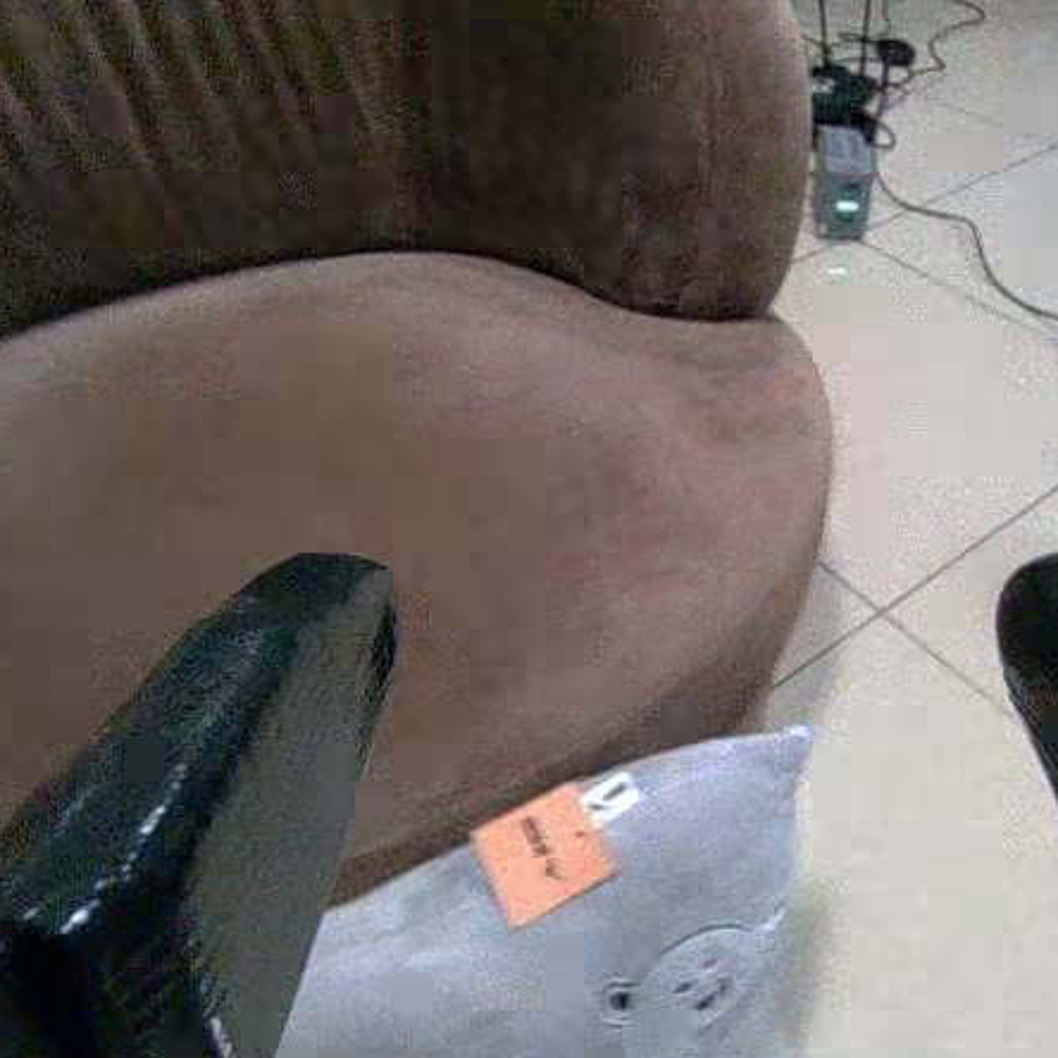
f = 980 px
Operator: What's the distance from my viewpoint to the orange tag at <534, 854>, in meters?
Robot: 0.432 m
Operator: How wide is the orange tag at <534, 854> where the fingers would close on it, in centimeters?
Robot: 5.3 cm
